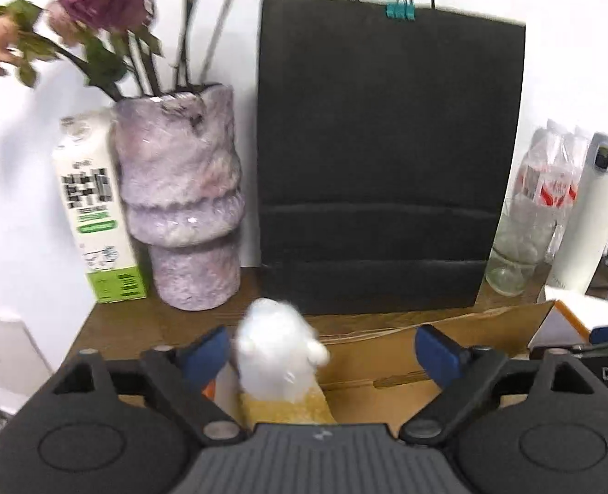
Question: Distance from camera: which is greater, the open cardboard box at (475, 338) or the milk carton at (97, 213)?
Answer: milk carton

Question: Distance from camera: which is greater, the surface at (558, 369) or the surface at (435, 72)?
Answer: surface at (435, 72)

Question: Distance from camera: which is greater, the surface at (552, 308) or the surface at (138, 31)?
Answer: surface at (552, 308)

